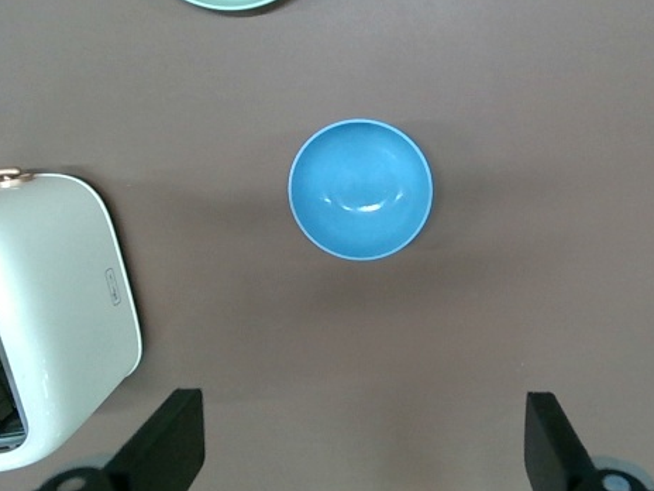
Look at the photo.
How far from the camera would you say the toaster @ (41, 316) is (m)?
Maybe 0.431 m.
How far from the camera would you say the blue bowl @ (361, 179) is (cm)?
Estimated at 54.8 cm.
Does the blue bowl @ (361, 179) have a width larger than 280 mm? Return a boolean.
false
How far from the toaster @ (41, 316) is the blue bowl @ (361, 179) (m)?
Estimated: 0.295 m.
